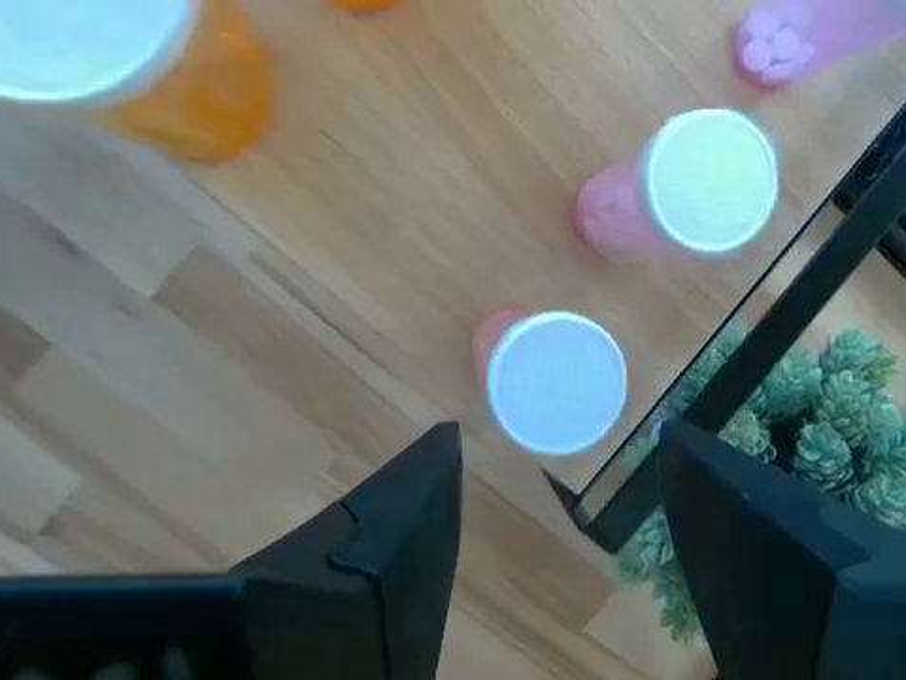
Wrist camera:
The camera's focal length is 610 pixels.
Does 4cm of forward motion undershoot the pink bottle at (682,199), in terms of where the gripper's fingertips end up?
no
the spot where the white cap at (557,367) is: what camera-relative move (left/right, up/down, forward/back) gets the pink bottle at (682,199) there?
left: 2.3cm, then down: 3.1cm, then back: 0.1cm
